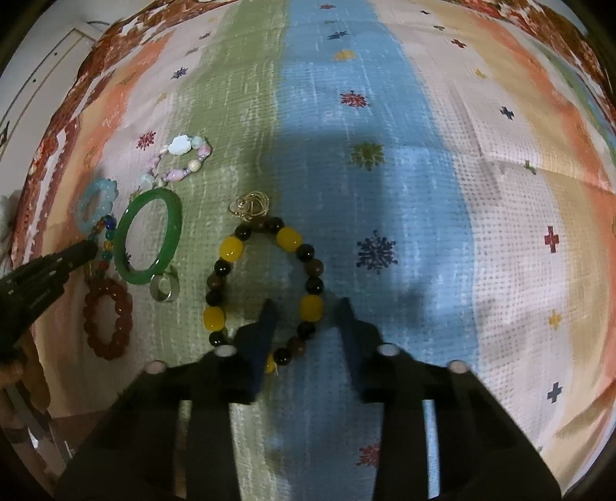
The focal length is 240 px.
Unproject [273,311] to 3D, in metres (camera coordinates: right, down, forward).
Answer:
(-0.017, 0.031, 0.116)

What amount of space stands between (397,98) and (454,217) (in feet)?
0.327

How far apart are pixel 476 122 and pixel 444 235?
0.105 m

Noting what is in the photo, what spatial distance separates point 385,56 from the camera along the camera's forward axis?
0.155 meters

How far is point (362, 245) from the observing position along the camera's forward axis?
0.125m

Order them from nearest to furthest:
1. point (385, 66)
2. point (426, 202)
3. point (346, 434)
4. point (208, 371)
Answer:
point (208, 371) < point (346, 434) < point (426, 202) < point (385, 66)

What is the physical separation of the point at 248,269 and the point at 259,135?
0.308ft

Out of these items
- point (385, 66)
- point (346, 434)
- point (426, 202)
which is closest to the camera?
point (346, 434)

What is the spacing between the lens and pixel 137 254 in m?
0.146

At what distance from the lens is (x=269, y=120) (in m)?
0.153

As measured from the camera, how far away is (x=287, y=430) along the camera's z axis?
0.344 feet

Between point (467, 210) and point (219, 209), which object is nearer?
point (467, 210)

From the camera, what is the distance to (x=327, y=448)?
98 mm

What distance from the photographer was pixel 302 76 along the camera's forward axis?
160mm

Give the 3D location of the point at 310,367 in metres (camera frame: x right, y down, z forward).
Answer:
(0.001, 0.062, 0.114)

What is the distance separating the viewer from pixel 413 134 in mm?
134

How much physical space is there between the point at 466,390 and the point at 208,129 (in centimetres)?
22.3

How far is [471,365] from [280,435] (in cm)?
11.6

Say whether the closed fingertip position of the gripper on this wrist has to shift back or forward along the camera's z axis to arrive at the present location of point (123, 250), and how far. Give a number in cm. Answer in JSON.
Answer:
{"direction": "forward", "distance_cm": 2.0}

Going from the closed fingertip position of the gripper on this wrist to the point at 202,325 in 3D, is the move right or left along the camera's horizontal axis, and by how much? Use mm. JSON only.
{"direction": "left", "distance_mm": 64}

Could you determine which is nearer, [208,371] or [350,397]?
[208,371]

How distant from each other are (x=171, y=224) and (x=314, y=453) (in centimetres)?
17.2

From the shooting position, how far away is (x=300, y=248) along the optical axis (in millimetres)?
128

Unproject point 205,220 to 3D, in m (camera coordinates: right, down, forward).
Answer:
(-0.066, -0.019, 0.142)

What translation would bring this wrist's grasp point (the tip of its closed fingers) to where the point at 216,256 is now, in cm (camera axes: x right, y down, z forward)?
(-5.6, -3.2, 0.6)

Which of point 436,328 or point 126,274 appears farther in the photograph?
point 126,274

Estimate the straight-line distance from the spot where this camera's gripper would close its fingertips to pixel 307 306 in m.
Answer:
0.014
